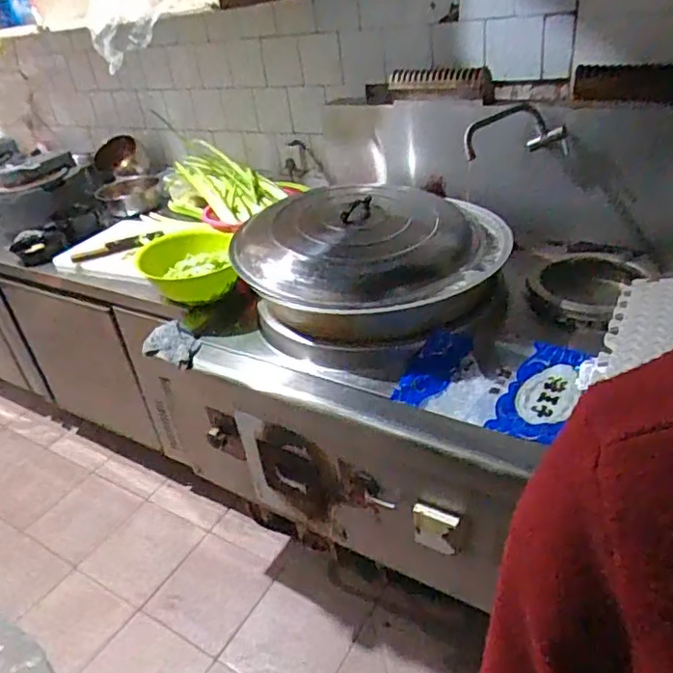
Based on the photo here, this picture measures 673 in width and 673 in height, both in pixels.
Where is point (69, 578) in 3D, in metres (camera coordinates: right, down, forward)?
(-0.867, 0.785, 1.867)

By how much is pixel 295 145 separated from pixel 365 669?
182.0 cm

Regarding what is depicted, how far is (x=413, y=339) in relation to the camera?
4.131 feet

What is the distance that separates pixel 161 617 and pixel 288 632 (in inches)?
15.98

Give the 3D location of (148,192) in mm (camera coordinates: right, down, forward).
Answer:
(-760, -584, 2327)

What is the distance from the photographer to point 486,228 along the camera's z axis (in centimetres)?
146.7

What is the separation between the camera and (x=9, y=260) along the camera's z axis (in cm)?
199.9

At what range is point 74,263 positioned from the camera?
6.057 ft

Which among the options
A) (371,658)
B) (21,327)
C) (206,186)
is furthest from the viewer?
(21,327)

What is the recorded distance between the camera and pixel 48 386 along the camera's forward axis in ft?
7.719

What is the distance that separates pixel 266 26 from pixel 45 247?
1.094 m

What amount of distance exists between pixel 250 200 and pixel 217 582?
1216mm

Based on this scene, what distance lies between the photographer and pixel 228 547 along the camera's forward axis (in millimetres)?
1890

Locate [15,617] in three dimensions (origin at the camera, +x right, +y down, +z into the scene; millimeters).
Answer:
(-965, 846, 1729)

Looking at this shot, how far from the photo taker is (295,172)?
2.332 meters

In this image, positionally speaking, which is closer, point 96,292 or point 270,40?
point 96,292

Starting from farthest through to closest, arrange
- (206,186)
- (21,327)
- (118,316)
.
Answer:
(21,327), (206,186), (118,316)

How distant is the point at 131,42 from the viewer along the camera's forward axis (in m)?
1.665

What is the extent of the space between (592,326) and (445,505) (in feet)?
1.837

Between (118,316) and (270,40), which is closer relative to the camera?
(118,316)

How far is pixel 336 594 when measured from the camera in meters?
1.683

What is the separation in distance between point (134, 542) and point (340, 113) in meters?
1.623

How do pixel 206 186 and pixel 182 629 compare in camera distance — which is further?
pixel 206 186
